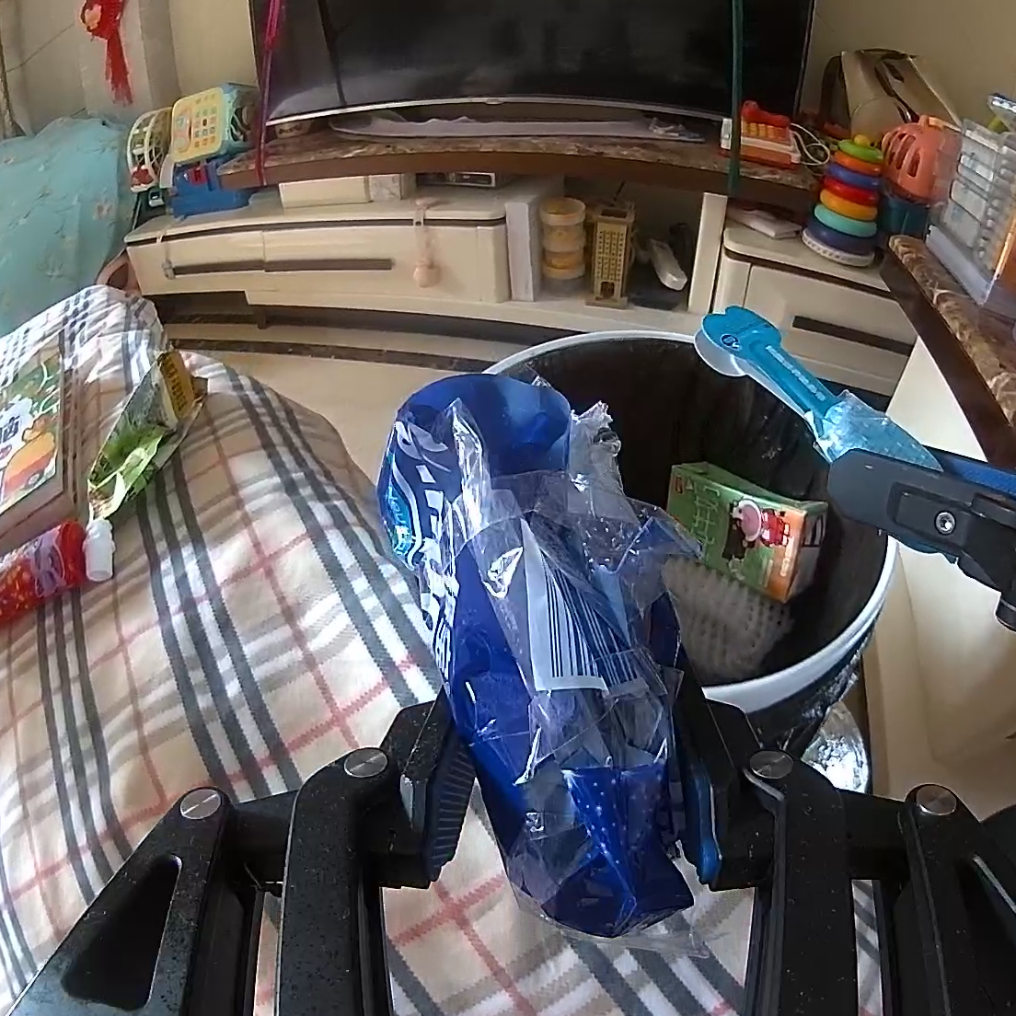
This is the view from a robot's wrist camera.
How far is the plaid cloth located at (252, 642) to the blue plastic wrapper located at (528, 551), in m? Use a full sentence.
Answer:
The direct distance between the plaid cloth located at (252, 642) and the blue plastic wrapper located at (528, 551) works out to 0.165 meters.
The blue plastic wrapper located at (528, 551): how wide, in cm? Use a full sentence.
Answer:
From the image, the width of the blue plastic wrapper located at (528, 551) is estimated at 3.9 centimeters.
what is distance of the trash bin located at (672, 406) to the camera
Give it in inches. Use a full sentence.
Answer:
The trash bin located at (672, 406) is at a depth of 12.1 inches.
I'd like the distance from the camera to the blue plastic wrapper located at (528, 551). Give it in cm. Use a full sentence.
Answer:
The distance from the camera to the blue plastic wrapper located at (528, 551) is 8.5 centimeters.
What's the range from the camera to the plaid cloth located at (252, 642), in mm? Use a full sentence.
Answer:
Seen from the camera, the plaid cloth located at (252, 642) lies at a depth of 193 millimeters.
